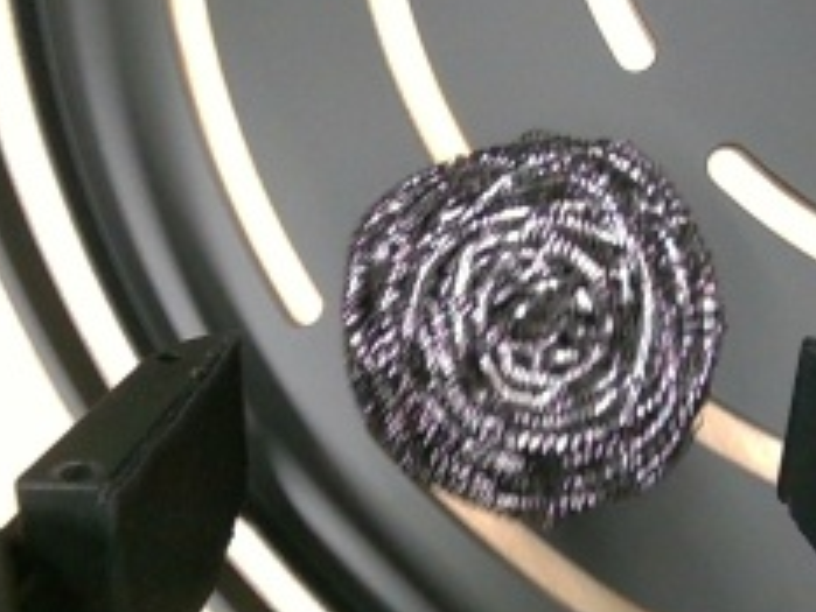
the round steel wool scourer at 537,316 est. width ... 5.6 centimeters
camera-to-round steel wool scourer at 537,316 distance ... 10.8 centimeters
